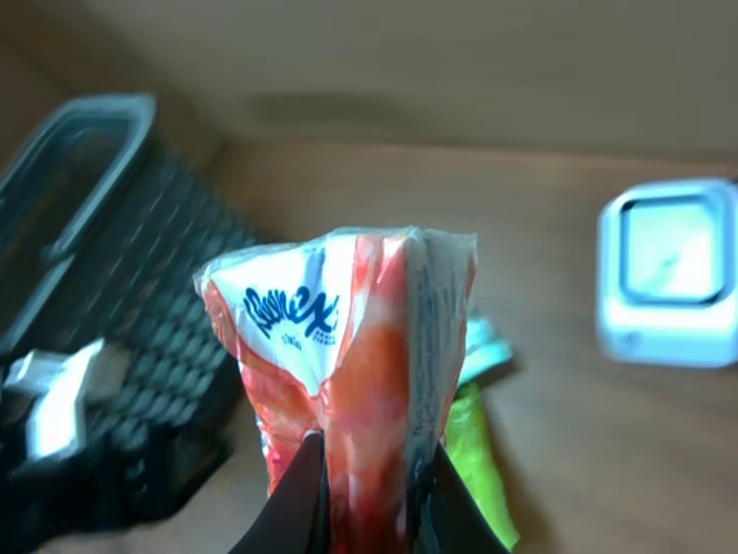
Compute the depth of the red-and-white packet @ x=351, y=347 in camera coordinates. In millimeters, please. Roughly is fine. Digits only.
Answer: 77
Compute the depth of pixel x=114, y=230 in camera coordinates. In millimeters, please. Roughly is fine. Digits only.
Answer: 463
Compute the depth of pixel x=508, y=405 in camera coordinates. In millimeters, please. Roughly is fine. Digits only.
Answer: 448
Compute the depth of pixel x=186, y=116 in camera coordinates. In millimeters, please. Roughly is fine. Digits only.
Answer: 881
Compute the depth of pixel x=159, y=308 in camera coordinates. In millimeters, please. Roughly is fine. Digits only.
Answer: 524
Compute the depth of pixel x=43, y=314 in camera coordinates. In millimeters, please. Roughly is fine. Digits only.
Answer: 433
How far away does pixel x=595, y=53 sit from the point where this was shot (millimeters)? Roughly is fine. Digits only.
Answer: 406
